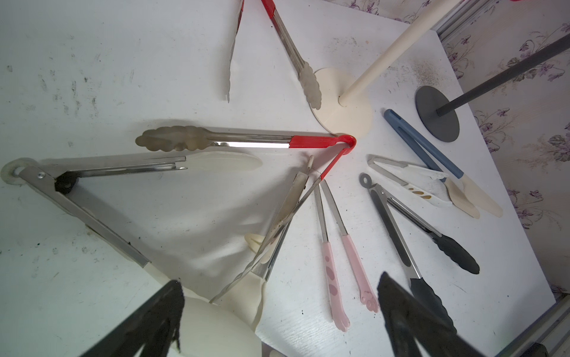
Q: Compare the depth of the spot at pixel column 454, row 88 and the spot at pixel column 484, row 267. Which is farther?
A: It would be the spot at pixel column 454, row 88.
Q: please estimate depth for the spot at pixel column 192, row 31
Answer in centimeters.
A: 30.2 centimetres, roughly.
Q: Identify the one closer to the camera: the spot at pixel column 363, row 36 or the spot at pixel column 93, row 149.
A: Looks like the spot at pixel column 93, row 149.
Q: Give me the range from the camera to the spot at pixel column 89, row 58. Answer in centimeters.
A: About 24.2 centimetres from the camera.
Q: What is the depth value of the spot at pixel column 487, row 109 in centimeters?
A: About 58.6 centimetres from the camera.
